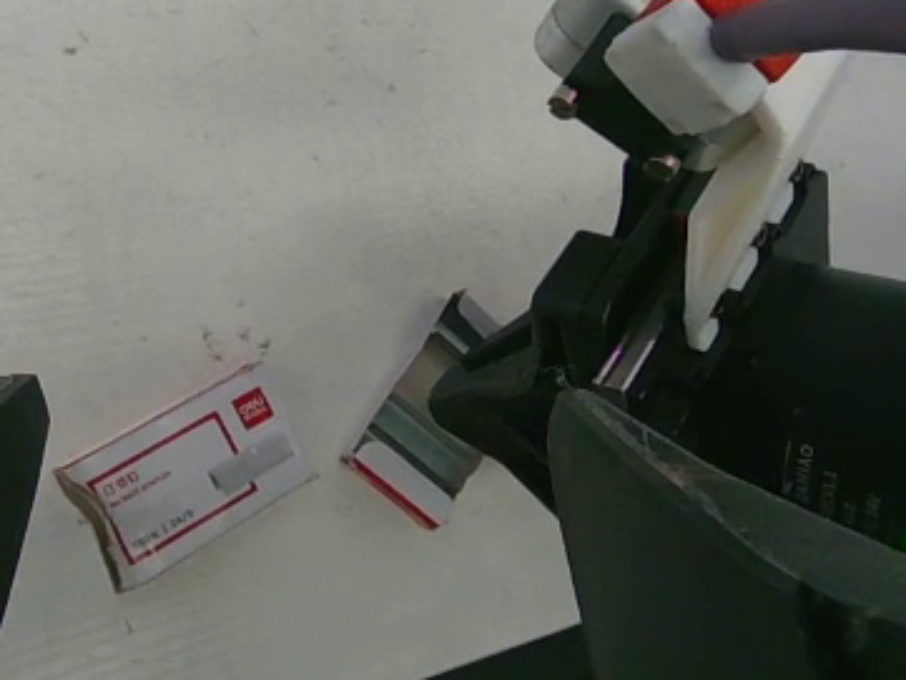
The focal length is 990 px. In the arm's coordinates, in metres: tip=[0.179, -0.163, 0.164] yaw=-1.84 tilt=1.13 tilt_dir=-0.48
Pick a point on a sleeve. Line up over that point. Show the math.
Sleeve: pixel (186, 478)
Going straight down, the gripper lands at: (107, 445)
Offset right in the picture ~ 0.022 m
Offset up in the picture ~ -0.009 m
Picture right, in the arm's axes = (cos(yaw), sin(yaw)) = (cos(-1.84), sin(-1.84)) = (-0.266, -0.964)
Picture up, in the arm's axes = (-sin(yaw), cos(yaw)) = (0.964, -0.266)
Move = offset right * picture right + offset up * picture up = 0.022 * (-0.266, -0.964) + (-0.009) * (0.964, -0.266) = (-0.015, -0.019) m
New position = tip + move = (0.179, -0.163) + (-0.015, -0.019) = (0.164, -0.182) m
Length of the move = sqrt((-0.015)**2 + (-0.019)**2) = 0.024 m
Already lined up (within 0.02 m)? 0.024 >= 0.02, so no
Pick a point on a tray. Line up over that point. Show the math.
Tray: pixel (407, 442)
Going straight down, the gripper lands at: (107, 445)
Offset right in the picture ~ 0.096 m
Offset up in the picture ~ 0.004 m
Picture right, in the arm's axes = (cos(yaw), sin(yaw)) = (cos(-1.84), sin(-1.84)) = (-0.266, -0.964)
Picture up, in the arm's axes = (-sin(yaw), cos(yaw)) = (0.964, -0.266)
Move = offset right * picture right + offset up * picture up = 0.096 * (-0.266, -0.964) + 0.004 * (0.964, -0.266) = (-0.022, -0.094) m
New position = tip + move = (0.179, -0.163) + (-0.022, -0.094) = (0.157, -0.257) m
Length of the move = sqrt((-0.022)**2 + (-0.094)**2) = 0.097 m
Already lined up (within 0.02 m)? 0.097 >= 0.02, so no
